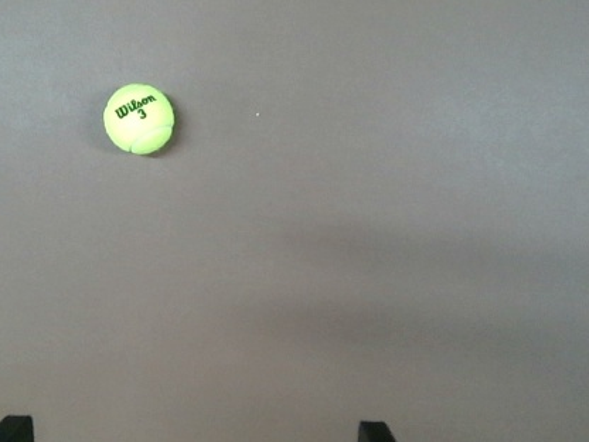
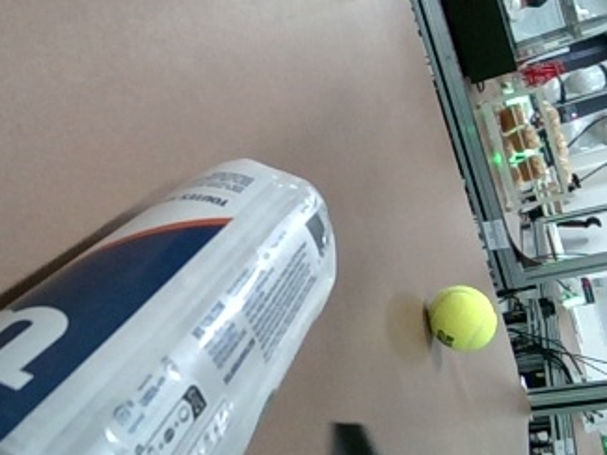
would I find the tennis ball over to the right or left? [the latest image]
Right.

